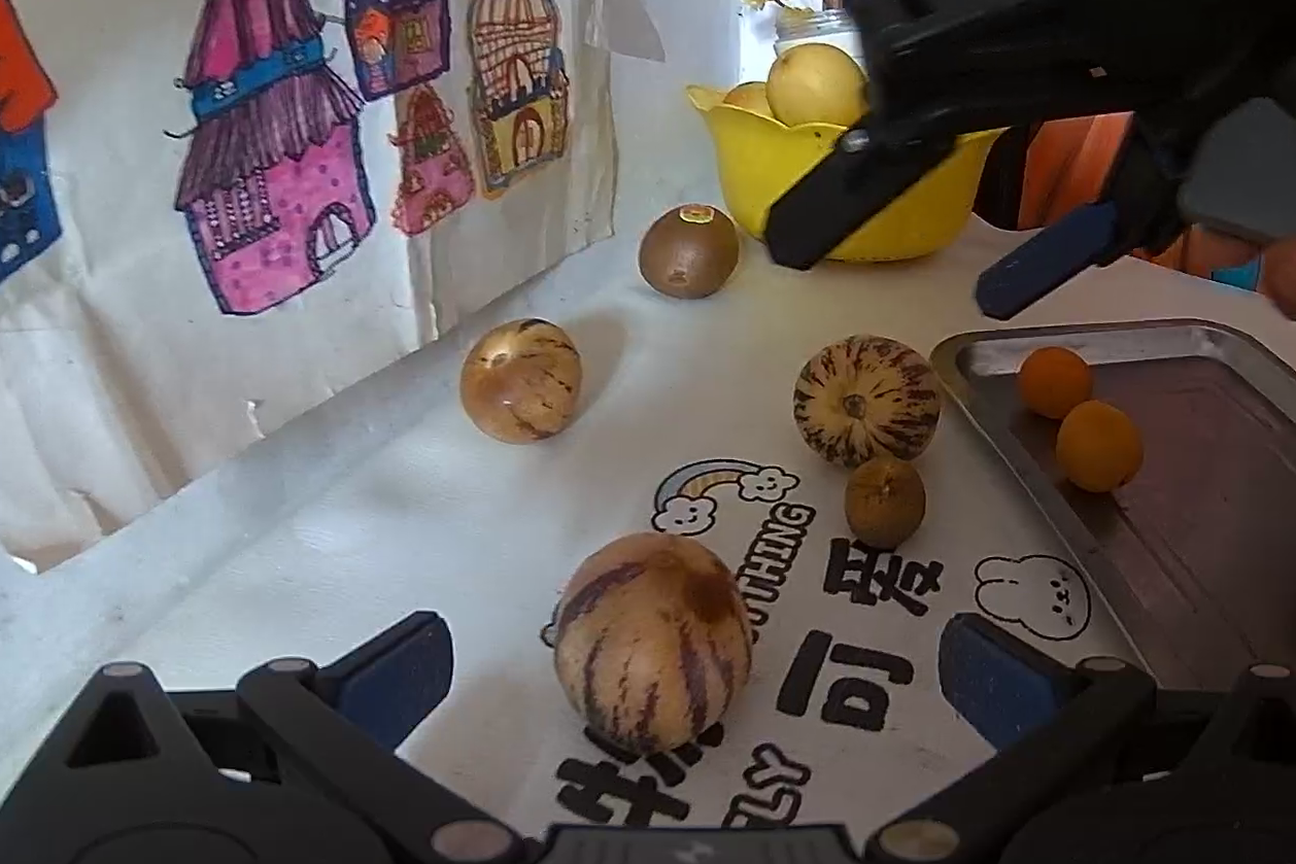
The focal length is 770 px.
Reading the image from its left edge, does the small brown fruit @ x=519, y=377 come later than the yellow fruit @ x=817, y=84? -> no
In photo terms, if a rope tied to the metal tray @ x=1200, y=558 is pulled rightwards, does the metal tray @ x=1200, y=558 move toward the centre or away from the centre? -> away from the centre
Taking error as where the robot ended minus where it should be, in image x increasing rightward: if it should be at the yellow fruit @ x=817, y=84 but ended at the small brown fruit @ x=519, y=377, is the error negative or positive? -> negative
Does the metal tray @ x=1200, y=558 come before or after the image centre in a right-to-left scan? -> before
